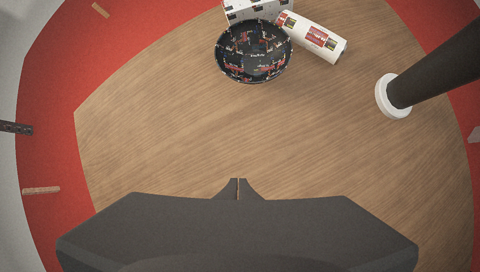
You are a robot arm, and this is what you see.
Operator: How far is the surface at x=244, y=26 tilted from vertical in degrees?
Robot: 22
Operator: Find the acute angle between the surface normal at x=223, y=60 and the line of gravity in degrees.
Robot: 60
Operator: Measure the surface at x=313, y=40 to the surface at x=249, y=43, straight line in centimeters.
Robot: 11.7
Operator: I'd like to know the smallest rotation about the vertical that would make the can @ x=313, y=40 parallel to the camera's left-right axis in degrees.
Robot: 34
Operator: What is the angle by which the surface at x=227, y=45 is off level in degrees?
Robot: 57
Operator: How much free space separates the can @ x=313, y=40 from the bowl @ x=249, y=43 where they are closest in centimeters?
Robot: 1.2
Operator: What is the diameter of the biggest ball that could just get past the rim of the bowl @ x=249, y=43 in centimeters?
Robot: 12.3
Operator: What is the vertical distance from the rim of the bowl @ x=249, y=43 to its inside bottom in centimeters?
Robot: 5.0
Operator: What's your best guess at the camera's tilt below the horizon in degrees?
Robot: 79
